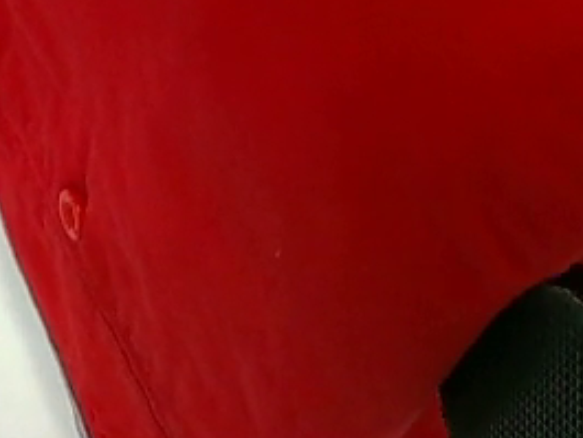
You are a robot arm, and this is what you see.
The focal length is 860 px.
(1) What's the depth of the surface at (x=12, y=315) in this frame? Use a full sentence.
Solution: Relative to the camera, the surface at (x=12, y=315) sits at a depth of 47.5 cm.
(2) The surface at (x=570, y=29) — depth? Use a full sentence.
Solution: Looking through the camera, the surface at (x=570, y=29) is about 9.0 cm away.
(3) From where this photo was taken, how far away is the surface at (x=555, y=377)? Use a full sentence.
Solution: From where the picture was taken, the surface at (x=555, y=377) is about 10.3 cm away.
(4) Estimate the distance between the camera and the surface at (x=500, y=414). Use a full sentence.
Solution: The surface at (x=500, y=414) appears at a camera distance of 11.9 cm.
(5) Depth estimate for the surface at (x=509, y=368), please. Use a full sentence.
Solution: In camera coordinates, the surface at (x=509, y=368) has a depth of 11.6 cm.
(6) Range to the surface at (x=509, y=307)? Use a full sentence.
Solution: From the viewpoint of this photo, the surface at (x=509, y=307) is 11.4 cm away.
